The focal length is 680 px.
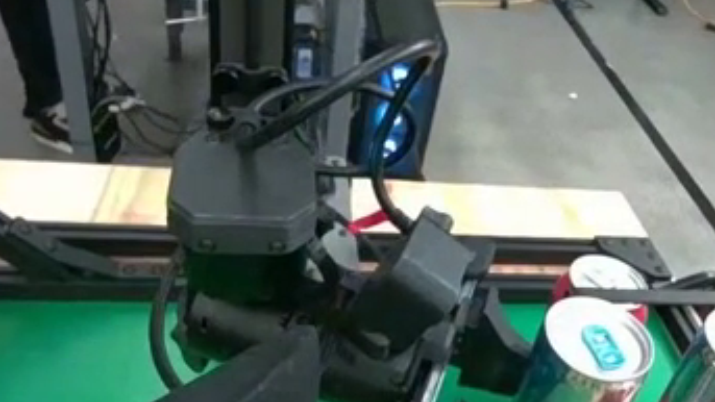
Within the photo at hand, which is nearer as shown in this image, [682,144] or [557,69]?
[682,144]

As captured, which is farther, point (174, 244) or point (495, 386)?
point (174, 244)

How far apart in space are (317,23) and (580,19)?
2.70 meters

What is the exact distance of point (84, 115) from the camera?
5.598ft

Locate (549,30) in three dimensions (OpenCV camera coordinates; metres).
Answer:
(1.032, -0.919, 3.586)

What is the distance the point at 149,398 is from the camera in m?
0.48

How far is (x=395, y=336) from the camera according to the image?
0.31 m

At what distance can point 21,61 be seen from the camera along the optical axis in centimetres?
208.5

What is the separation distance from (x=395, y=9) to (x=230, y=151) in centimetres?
189.7

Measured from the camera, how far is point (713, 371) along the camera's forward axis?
1.026ft

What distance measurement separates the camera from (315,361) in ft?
0.35

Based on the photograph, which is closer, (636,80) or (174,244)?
(174,244)

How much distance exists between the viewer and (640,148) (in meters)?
2.63

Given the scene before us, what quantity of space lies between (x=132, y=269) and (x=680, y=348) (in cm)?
46.1

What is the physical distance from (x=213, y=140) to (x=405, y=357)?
130 mm

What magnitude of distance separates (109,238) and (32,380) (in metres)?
0.14

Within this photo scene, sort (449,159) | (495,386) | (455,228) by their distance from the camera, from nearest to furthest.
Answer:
(495,386) < (455,228) < (449,159)

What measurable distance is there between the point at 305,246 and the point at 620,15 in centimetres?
416.4

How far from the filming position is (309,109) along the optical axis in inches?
11.49

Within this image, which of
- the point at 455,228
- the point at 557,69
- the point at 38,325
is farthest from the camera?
the point at 557,69

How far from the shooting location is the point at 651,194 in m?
2.35

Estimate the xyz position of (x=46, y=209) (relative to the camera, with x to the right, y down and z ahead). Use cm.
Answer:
(-25.9, 0.9, 62.8)

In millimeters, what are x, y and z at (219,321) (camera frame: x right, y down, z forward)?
(-64, 58, 335)
